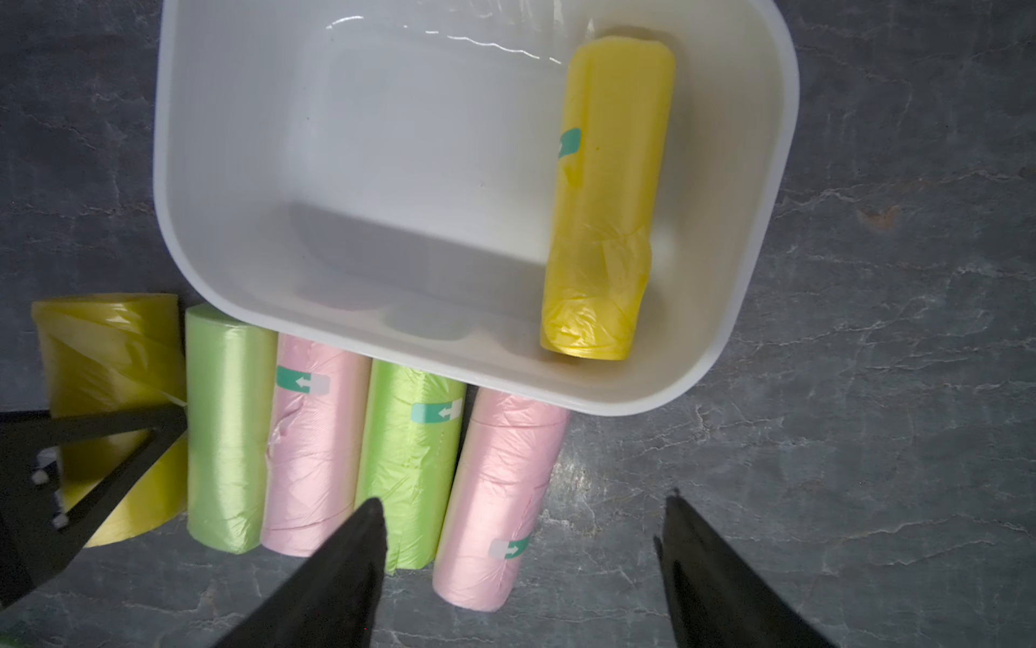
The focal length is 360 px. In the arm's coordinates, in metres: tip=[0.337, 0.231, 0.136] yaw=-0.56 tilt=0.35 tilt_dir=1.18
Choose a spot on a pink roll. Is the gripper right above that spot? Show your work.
Pink roll: pixel (516, 428)
Spot straight below the gripper: (531, 404)
Gap right in the image ≈ -0.008 m
Gap up in the image ≈ -0.012 m
Image right, in the arm's axes = (cos(yaw), sin(yaw)) = (cos(-0.56), sin(-0.56)) = (0.847, -0.531)
Image up, in the arm's axes = (-sin(yaw), cos(yaw)) = (0.531, 0.847)
Move = gap right * image right + gap up * image up = -0.008 * (0.847, -0.531) + (-0.012) * (0.531, 0.847) = (-0.013, -0.006) m
Goal = tip + move = (0.337, 0.231) + (-0.013, -0.006) = (0.324, 0.225) m
Length of the move = sqrt((-0.013)^2 + (-0.006)^2) = 0.014 m
Lined up (within 0.02 m)? 0.014 < 0.02, so yes
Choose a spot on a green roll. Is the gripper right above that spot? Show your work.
Green roll: pixel (232, 349)
Spot straight below the gripper: (531, 404)
Gap right in the image ≈ -0.151 m
Gap up in the image ≈ 0.023 m
Image right, in the arm's axes = (cos(yaw), sin(yaw)) = (cos(-0.56), sin(-0.56)) = (0.847, -0.531)
Image up, in the arm's axes = (-sin(yaw), cos(yaw)) = (0.531, 0.847)
Move = gap right * image right + gap up * image up = -0.151 * (0.847, -0.531) + 0.023 * (0.531, 0.847) = (-0.116, 0.100) m
Goal = tip + move = (0.337, 0.231) + (-0.116, 0.100) = (0.221, 0.331) m
Length of the move = sqrt((-0.116)^2 + 0.100^2) = 0.153 m
Lined up (within 0.02 m)? 0.153 >= 0.02, so no
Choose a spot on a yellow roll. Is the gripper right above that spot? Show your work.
Yellow roll: pixel (620, 71)
Spot straight below the gripper: (531, 404)
Gap right in the image ≈ 0.035 m
Gap up in the image ≈ 0.138 m
Image right, in the arm's axes = (cos(yaw), sin(yaw)) = (cos(-0.56), sin(-0.56)) = (0.847, -0.531)
Image up, in the arm's axes = (-sin(yaw), cos(yaw)) = (0.531, 0.847)
Move = gap right * image right + gap up * image up = 0.035 * (0.847, -0.531) + 0.138 * (0.531, 0.847) = (0.103, 0.098) m
Goal = tip + move = (0.337, 0.231) + (0.103, 0.098) = (0.440, 0.329) m
Length of the move = sqrt(0.103^2 + 0.098^2) = 0.142 m
Lined up (within 0.02 m)? 0.142 >= 0.02, so no
